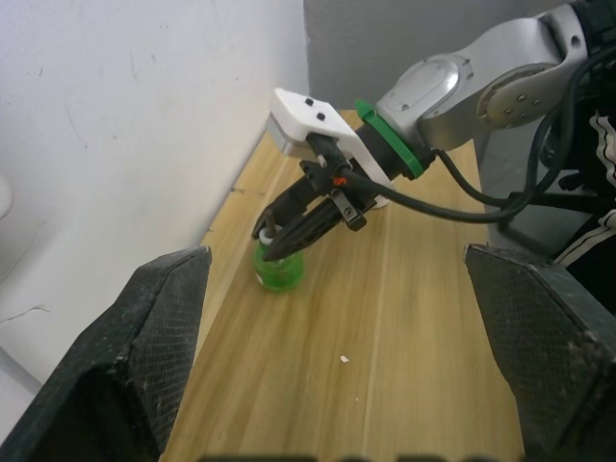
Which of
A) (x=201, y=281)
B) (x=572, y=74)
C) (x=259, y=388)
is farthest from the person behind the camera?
(x=259, y=388)

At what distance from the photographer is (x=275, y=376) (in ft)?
0.960

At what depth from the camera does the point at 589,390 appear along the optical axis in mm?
60

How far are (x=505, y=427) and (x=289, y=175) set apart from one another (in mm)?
337

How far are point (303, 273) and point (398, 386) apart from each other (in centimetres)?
13.0

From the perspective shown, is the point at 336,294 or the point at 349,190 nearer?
the point at 349,190

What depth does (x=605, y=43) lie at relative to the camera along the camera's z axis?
21.9 centimetres

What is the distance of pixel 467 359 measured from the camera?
285 mm

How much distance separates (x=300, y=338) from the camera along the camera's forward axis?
313 millimetres

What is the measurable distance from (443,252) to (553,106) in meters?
0.157

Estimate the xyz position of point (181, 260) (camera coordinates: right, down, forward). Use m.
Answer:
(-0.028, 0.007, 0.086)

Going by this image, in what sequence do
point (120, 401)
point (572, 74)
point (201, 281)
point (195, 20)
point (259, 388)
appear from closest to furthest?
point (120, 401)
point (201, 281)
point (572, 74)
point (259, 388)
point (195, 20)

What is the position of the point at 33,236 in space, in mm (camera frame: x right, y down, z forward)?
(-164, 5, 228)

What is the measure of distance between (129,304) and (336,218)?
8.10 inches

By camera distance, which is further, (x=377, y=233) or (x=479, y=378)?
(x=377, y=233)

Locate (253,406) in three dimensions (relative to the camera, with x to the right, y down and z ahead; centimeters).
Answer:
(-3.8, 13.1, 27.9)

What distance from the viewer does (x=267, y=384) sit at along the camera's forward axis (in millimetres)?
289

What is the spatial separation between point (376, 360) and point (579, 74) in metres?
0.232

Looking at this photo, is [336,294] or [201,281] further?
[336,294]

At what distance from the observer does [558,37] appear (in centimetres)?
22.6

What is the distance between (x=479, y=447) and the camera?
0.244 m

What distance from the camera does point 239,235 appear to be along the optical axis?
406mm

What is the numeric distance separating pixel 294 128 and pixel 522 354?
0.182 metres
